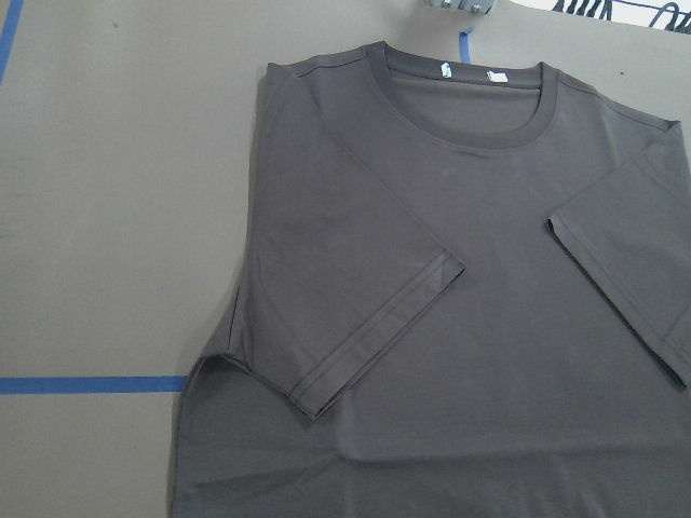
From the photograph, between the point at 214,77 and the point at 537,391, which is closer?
the point at 537,391

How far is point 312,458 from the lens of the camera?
1.066 feet

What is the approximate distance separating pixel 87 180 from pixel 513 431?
35.7 centimetres

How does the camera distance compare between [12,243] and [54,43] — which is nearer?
[12,243]

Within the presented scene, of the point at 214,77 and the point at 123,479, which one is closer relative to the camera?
the point at 123,479

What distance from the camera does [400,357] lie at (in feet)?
1.187

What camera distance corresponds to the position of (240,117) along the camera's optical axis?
41.6cm

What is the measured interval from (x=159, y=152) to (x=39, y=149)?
0.274ft

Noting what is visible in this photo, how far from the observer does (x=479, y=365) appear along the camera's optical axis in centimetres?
37.3

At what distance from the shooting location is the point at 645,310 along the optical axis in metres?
0.422

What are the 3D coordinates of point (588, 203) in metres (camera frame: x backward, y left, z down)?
(-0.458, -0.221, -0.053)

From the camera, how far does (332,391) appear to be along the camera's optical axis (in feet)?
1.120

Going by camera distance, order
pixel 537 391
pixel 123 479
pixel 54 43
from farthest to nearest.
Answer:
1. pixel 54 43
2. pixel 537 391
3. pixel 123 479

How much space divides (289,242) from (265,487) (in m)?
0.170

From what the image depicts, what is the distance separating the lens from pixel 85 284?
338mm

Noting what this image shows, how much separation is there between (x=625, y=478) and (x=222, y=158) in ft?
1.265

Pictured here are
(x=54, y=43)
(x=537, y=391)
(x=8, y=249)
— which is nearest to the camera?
(x=8, y=249)

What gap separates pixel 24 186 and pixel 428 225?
302mm

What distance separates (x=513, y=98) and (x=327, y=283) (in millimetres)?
275

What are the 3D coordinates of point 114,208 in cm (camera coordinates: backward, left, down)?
(-36.2, 16.7, -3.8)

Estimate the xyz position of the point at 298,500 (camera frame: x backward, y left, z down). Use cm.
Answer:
(-31.4, 3.0, 14.9)

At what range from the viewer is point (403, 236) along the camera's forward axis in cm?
40.3

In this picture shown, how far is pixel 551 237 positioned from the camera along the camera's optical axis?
1.424 feet
